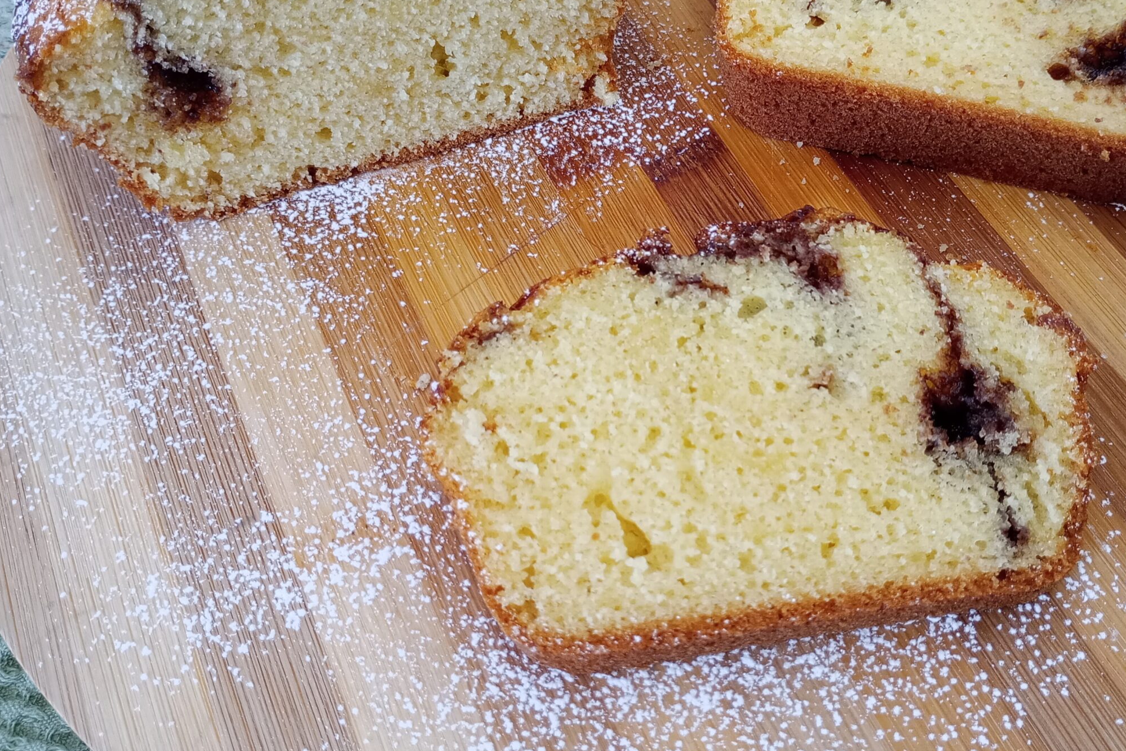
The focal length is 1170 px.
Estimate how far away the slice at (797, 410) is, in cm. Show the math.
Opposite edges: (435, 473), (1093, 363)
Real span ≈ 11.4 cm
Span in pixels = sqrt((1093 - 435)^2 + (473 - 363)^2) = 667 px
Depth = focal length * real span / span in pixels = 1170 * 11.4 / 667 = 20.0 cm
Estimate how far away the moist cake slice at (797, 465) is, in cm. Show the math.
Opposite edges: (434, 474), (1089, 368)
Real span ≈ 11.3 cm
Span in pixels = sqrt((1089 - 434)^2 + (474 - 368)^2) = 664 px
Depth = focal length * real span / span in pixels = 1170 * 11.3 / 664 = 19.9 cm
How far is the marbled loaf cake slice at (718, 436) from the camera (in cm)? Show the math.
Opposite edges: (430, 466), (1090, 360)
Real span ≈ 11.4 cm
Span in pixels = sqrt((1090 - 430)^2 + (466 - 360)^2) = 668 px
Depth = focal length * real span / span in pixels = 1170 * 11.4 / 668 = 20.0 cm
